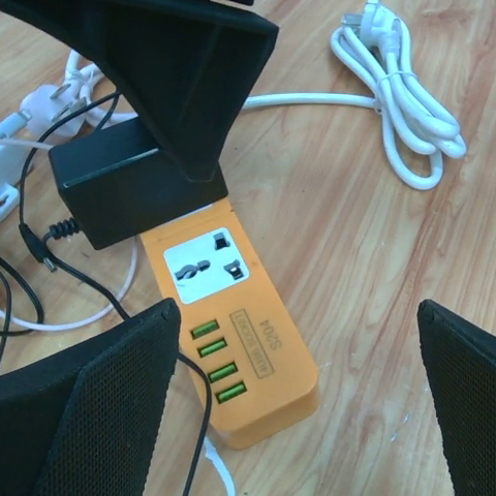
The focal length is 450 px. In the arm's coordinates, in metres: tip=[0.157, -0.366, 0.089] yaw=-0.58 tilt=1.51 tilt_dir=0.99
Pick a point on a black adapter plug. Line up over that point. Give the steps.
Black adapter plug: pixel (125, 188)
Going straight down, the gripper lands at: (303, 362)
Offset right in the image ~ -0.081 m
Offset up in the image ~ 0.071 m
Image right, in the arm's axes = (cos(yaw), sin(yaw)) = (cos(-0.58), sin(-0.58)) = (0.836, -0.548)
Image up, in the arm's axes = (-sin(yaw), cos(yaw)) = (0.548, 0.836)
Move = offset right * image right + offset up * image up = -0.081 * (0.836, -0.548) + 0.071 * (0.548, 0.836) = (-0.029, 0.104) m
New position = tip + move = (0.157, -0.366) + (-0.029, 0.104) = (0.128, -0.262) m
Distance to move = sqrt((-0.029)**2 + 0.104**2) = 0.108 m
Lined up before the move (within 0.02 m)? 0.108 >= 0.02, so no
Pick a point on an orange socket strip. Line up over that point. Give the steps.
Orange socket strip: pixel (241, 340)
Going straight down, the gripper lands at: (303, 362)
Offset right in the image ~ -0.027 m
Offset up in the image ~ 0.010 m
Image right, in the arm's axes = (cos(yaw), sin(yaw)) = (cos(-0.58), sin(-0.58)) = (0.836, -0.548)
Image up, in the arm's axes = (-sin(yaw), cos(yaw)) = (0.548, 0.836)
Move = offset right * image right + offset up * image up = -0.027 * (0.836, -0.548) + 0.010 * (0.548, 0.836) = (-0.017, 0.023) m
New position = tip + move = (0.157, -0.366) + (-0.017, 0.023) = (0.140, -0.343) m
Distance to move = sqrt((-0.017)**2 + 0.023**2) = 0.029 m
Lined up before the move (within 0.02 m)? 0.029 >= 0.02, so no
